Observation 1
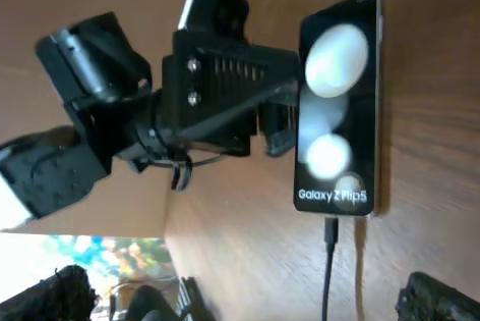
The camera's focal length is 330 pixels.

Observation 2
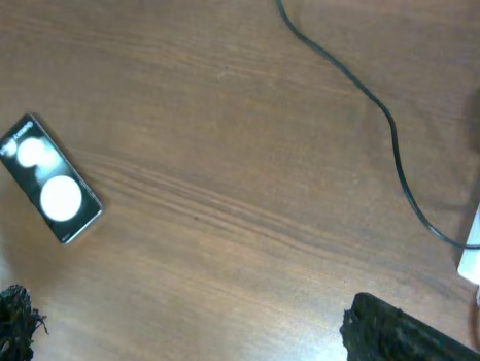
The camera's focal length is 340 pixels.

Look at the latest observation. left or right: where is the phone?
left
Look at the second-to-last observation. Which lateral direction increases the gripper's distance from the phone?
left
